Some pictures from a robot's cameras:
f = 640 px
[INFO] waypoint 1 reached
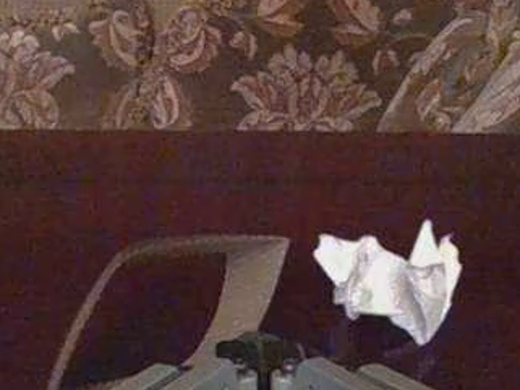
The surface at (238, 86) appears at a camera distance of 1.3 m.
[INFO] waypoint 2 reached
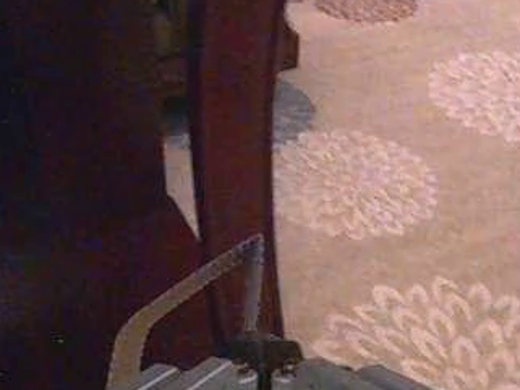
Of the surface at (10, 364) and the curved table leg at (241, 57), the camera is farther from the surface at (10, 364).
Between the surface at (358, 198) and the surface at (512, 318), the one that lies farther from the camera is the surface at (358, 198).
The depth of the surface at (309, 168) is 1.2 m.
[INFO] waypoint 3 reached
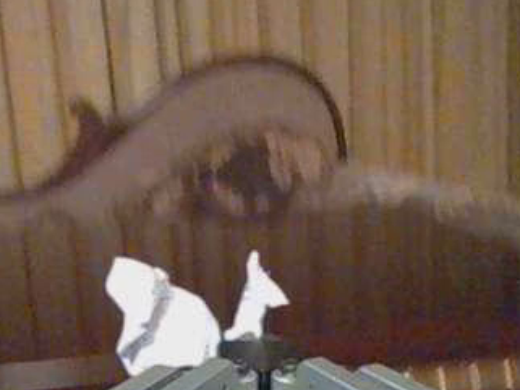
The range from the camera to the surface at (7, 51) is 2.3 m.
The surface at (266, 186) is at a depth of 1.7 m.
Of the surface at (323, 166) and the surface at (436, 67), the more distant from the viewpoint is the surface at (436, 67).
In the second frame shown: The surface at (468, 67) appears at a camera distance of 1.6 m.
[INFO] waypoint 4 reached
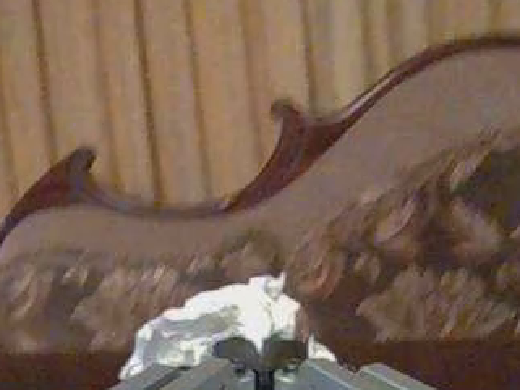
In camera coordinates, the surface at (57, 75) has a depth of 2.2 m.
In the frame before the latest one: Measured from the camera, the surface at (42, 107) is 2.4 m away.
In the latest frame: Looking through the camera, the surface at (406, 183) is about 1.4 m away.
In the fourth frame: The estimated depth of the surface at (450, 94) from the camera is 1.6 m.
